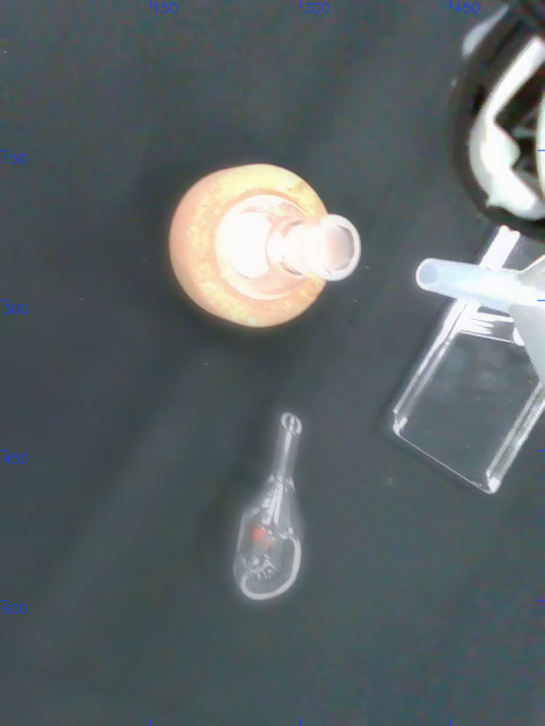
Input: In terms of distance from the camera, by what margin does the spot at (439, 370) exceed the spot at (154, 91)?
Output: 3.9 inches
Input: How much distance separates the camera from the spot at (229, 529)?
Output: 15.7 inches
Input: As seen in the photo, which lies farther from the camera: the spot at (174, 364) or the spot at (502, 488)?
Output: the spot at (502, 488)
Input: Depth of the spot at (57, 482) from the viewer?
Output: 14.0 inches
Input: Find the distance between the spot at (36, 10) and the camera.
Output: 12.2 inches
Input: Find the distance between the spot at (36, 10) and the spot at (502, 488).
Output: 15.5 inches
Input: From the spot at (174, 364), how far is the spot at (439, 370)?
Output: 6.8 inches
